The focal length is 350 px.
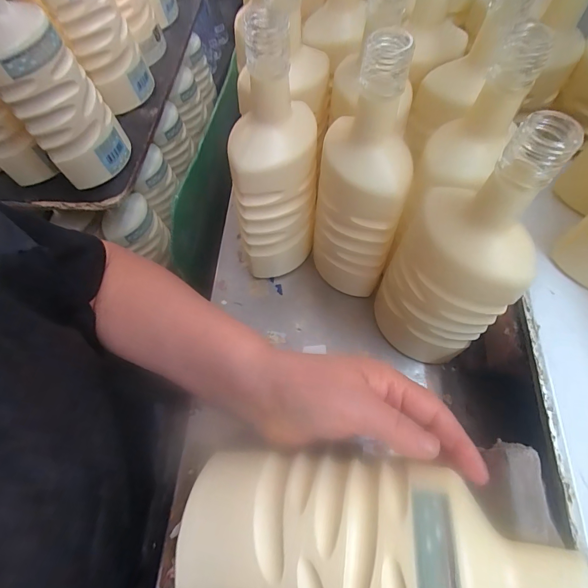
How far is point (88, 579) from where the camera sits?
0.224 m

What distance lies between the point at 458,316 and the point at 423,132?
7.60 inches

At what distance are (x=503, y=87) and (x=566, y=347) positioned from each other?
0.195 meters

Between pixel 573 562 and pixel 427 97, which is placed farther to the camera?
pixel 427 97

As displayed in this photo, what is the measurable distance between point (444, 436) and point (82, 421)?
24.6cm

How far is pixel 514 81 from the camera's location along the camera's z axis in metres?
0.237

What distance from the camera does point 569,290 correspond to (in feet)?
0.929

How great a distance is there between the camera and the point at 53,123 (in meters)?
0.393

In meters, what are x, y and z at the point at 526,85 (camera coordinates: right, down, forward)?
(0.156, -0.140, 0.233)

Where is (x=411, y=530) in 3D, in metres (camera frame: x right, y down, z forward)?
(0.061, 0.123, 0.182)

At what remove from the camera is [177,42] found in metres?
0.624

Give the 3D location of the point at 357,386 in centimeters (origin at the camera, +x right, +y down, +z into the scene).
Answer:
(4.0, 5.8, 21.8)

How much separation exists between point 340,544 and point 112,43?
1.927 ft

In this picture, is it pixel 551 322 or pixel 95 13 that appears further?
pixel 95 13

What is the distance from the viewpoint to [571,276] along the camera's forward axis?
0.287m

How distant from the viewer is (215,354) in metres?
0.257

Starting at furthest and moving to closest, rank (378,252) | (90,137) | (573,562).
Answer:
(90,137) > (378,252) > (573,562)

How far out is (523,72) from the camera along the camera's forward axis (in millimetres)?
232

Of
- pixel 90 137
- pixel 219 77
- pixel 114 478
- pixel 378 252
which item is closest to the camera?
pixel 114 478

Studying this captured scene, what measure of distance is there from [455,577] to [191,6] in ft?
2.751

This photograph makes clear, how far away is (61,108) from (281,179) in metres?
0.277

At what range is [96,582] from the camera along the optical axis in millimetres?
230

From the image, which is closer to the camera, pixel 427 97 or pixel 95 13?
pixel 427 97
